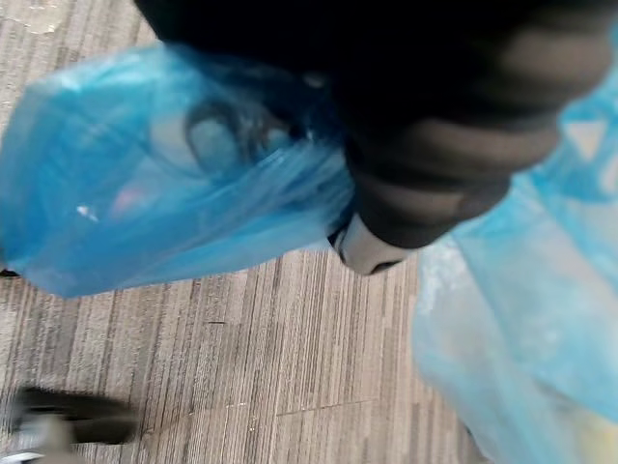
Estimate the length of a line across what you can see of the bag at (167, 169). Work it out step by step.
Real size ≈ 7.3 cm
Endpoints: (148, 48), (185, 279)
Size in the image = sqrt((185 - 148)^2 + (279 - 48)^2) = 234 px
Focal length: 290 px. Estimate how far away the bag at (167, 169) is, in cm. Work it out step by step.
Distance = focal length * real size / size in the image = 290 * 7.3 / 234 = 9.0 cm
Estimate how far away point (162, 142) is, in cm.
7.4
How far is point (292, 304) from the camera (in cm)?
68.2
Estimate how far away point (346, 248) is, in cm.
10.0
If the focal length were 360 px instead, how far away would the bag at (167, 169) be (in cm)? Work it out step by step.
Distance = focal length * real size / size in the image = 360 * 7.3 / 234 = 11.2 cm
